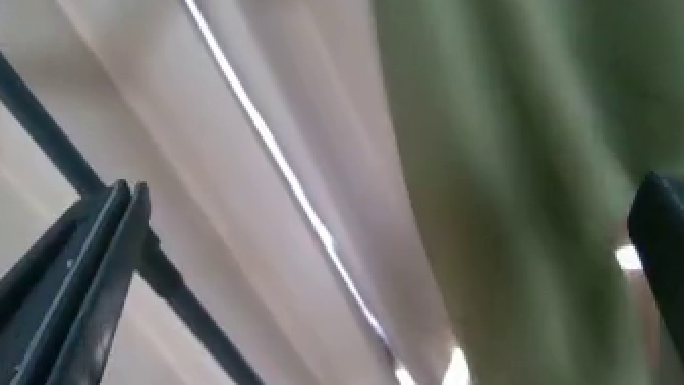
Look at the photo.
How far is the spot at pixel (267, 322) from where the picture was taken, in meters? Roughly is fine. around 1.00 meters
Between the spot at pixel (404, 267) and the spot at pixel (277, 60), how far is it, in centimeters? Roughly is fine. around 41 centimeters
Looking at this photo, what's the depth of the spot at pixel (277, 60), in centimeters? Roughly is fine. around 76 centimeters
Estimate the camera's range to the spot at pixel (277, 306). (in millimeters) around 997 millimeters
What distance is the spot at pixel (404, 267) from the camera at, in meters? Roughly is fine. around 1.02 meters
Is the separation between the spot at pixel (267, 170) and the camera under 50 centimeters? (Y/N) N
